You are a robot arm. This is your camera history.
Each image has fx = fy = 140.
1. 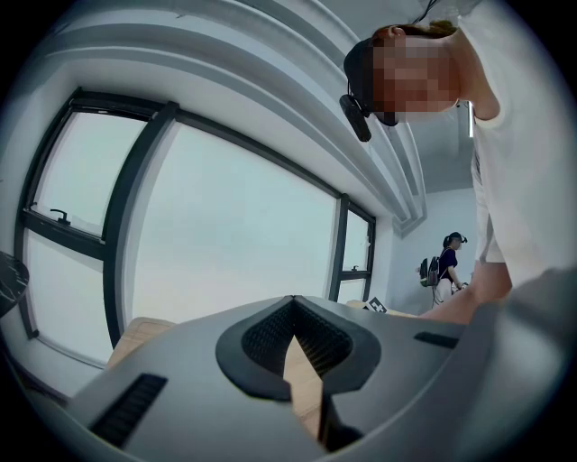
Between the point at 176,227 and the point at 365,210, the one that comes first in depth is the point at 176,227.
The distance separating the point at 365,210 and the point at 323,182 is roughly 95.3 centimeters.
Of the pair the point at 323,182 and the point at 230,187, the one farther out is the point at 323,182.
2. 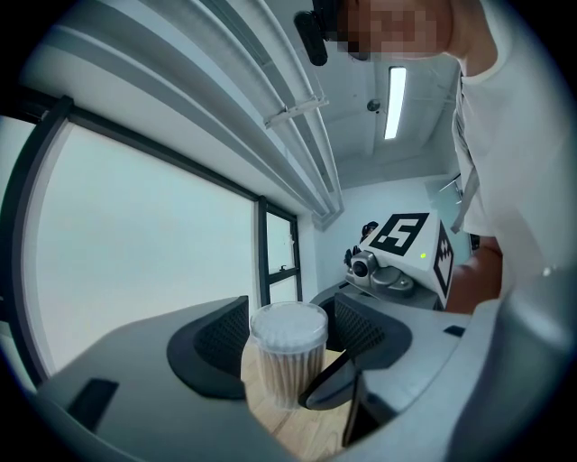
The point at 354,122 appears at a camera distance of 197.7 centimeters.
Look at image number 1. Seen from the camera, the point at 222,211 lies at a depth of 80.7 centimeters.
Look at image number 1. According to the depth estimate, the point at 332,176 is 117.3 centimeters from the camera.
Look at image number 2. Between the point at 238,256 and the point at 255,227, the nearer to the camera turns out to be the point at 238,256.
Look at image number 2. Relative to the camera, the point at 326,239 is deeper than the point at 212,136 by 242.7 centimeters.
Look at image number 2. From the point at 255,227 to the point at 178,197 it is 78.1 centimeters.
